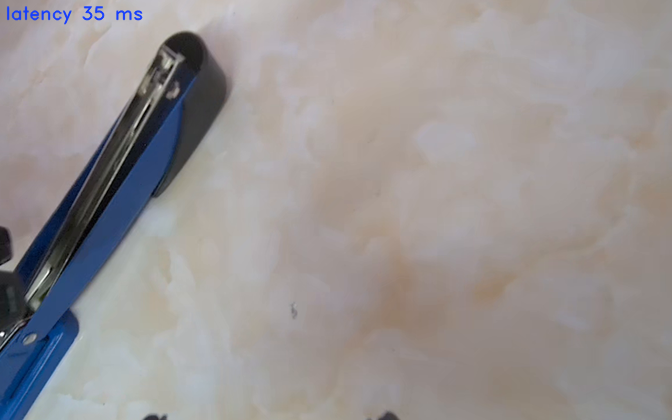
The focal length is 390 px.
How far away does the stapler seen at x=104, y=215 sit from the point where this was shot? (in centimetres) approx. 15.2 centimeters
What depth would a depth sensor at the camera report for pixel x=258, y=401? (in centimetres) approx. 15.1 centimeters
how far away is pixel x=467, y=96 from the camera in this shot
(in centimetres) approx. 15.4 centimeters
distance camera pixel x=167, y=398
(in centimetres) approx. 15.9 centimeters
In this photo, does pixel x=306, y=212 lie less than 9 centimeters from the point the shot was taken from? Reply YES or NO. NO
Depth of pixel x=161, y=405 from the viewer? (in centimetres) approx. 15.9 centimeters
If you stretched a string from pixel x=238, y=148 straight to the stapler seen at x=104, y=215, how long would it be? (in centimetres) approx. 6.4 centimeters
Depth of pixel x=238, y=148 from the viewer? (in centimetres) approx. 17.0 centimeters
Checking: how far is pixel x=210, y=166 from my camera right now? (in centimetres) approx. 17.2 centimeters
